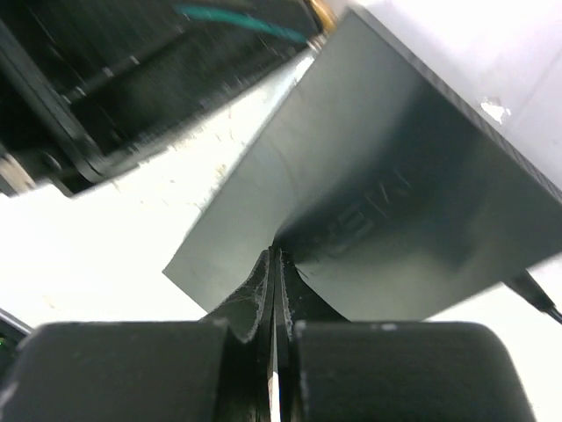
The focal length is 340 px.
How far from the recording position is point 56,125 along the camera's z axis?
0.10 metres

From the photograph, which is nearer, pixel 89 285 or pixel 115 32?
pixel 115 32

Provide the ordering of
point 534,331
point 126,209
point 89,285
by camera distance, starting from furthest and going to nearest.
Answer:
point 89,285, point 126,209, point 534,331

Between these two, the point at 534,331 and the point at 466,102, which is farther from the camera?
the point at 534,331

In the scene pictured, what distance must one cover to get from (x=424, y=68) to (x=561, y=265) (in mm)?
95

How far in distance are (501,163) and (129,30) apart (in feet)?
0.40

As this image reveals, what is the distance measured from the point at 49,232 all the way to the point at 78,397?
0.29 m

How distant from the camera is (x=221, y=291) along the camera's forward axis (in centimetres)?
17.6

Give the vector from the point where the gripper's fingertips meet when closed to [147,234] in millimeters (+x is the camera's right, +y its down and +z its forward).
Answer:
(-83, -6, 72)

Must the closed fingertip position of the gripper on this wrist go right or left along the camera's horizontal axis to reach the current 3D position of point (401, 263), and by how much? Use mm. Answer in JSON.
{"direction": "right", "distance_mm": 48}

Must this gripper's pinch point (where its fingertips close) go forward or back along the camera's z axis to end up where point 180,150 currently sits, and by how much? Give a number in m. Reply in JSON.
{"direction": "forward", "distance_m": 0.029}

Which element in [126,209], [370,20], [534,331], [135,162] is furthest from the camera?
[126,209]

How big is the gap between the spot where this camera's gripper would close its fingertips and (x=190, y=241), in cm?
4.8

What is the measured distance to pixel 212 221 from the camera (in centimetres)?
15.9

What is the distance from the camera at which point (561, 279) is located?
134mm

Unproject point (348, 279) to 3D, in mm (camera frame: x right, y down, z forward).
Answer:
(28, 28, 142)

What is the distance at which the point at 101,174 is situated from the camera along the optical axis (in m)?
0.11

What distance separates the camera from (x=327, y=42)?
0.10 m

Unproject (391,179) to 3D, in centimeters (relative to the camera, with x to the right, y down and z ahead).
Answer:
(3.8, -1.1, 11.6)

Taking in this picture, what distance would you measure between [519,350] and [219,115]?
17.6cm

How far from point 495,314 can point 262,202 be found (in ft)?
0.38

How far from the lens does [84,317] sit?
0.32 metres

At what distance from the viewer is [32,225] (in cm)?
27.2

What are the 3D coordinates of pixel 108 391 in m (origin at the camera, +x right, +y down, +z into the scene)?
(-0.015, 0.016, 0.030)

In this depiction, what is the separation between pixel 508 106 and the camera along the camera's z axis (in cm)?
11.4

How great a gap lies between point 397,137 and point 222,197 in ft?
0.25
